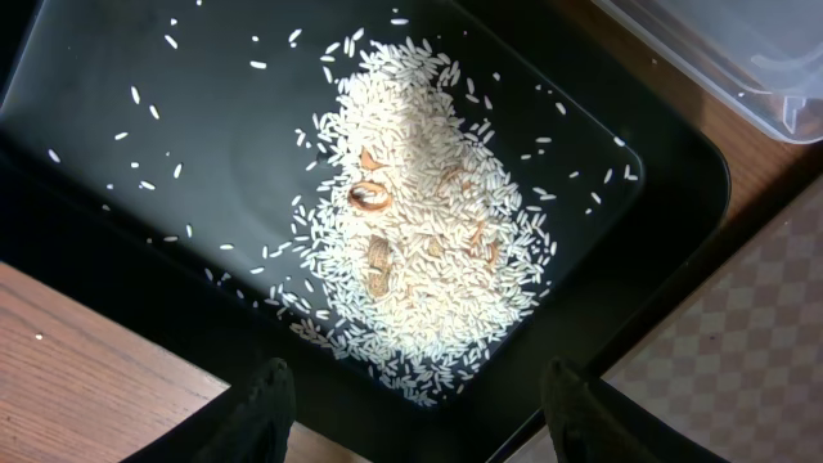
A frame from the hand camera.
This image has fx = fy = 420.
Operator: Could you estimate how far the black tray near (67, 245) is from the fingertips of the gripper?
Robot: Approximately 16.7 centimeters.
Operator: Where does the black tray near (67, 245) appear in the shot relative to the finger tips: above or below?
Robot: Above.
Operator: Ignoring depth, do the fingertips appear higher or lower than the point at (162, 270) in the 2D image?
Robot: Lower.
